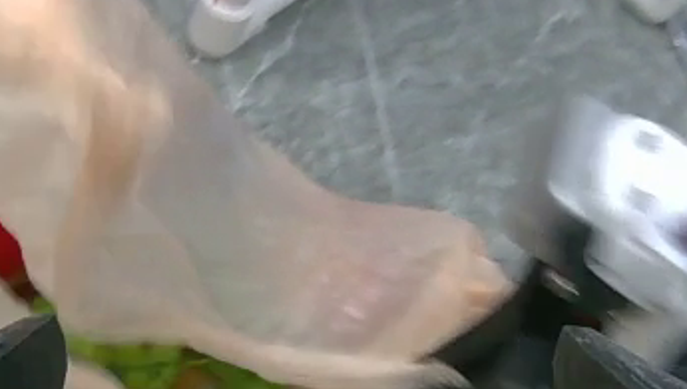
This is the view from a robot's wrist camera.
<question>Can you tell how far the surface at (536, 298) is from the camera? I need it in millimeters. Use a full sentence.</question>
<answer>The estimated depth of the surface at (536, 298) from the camera is 264 mm.</answer>
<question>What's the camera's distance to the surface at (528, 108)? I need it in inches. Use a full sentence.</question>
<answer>Measured from the camera, the surface at (528, 108) is 25.5 in away.</answer>
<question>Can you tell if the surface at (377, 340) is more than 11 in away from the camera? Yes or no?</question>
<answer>Yes.</answer>
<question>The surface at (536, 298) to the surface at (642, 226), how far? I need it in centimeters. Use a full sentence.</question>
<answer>The distance from the surface at (536, 298) to the surface at (642, 226) is 6.3 cm.</answer>
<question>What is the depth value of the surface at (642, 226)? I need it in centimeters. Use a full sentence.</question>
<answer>In this image, the depth of the surface at (642, 226) is roughly 20.7 cm.</answer>
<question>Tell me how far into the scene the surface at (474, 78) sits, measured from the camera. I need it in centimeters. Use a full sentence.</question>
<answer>From the viewpoint of this photo, the surface at (474, 78) is 64.1 cm away.</answer>
